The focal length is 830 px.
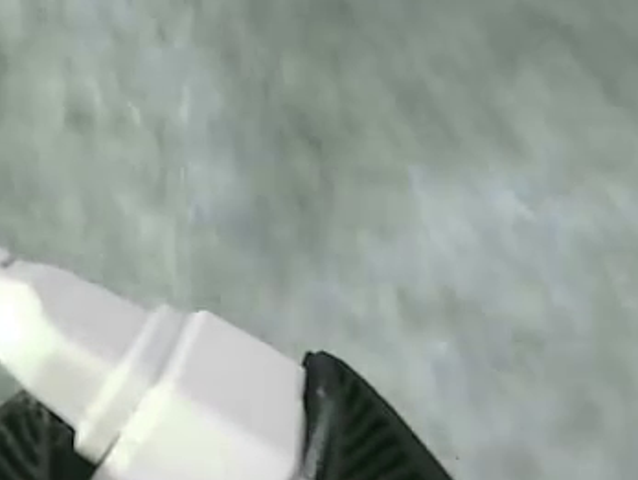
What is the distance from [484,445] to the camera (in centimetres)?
19.8

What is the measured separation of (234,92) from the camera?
17.1cm

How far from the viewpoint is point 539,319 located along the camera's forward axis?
0.187 meters

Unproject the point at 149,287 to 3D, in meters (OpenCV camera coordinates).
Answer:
(-0.038, 0.011, 0.187)

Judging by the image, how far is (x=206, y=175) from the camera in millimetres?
177

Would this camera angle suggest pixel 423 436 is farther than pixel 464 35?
Yes

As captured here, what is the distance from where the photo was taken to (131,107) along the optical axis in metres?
0.173

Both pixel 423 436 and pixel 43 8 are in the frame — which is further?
pixel 423 436

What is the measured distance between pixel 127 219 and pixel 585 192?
9.6 centimetres

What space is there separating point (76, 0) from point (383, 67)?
0.210ft

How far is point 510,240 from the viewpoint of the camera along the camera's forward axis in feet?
0.594

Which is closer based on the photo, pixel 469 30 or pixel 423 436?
pixel 469 30

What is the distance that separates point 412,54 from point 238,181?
0.143 ft

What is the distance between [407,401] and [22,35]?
11.8 cm

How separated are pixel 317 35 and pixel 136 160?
0.152ft

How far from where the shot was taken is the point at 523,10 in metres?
0.166

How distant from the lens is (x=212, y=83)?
171mm

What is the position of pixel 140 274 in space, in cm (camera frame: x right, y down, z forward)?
(-4.0, 0.8, 18.6)

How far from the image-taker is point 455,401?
0.639ft

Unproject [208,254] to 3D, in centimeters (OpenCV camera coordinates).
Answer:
(-2.4, 0.3, 18.4)

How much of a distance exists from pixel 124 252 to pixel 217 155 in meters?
0.032
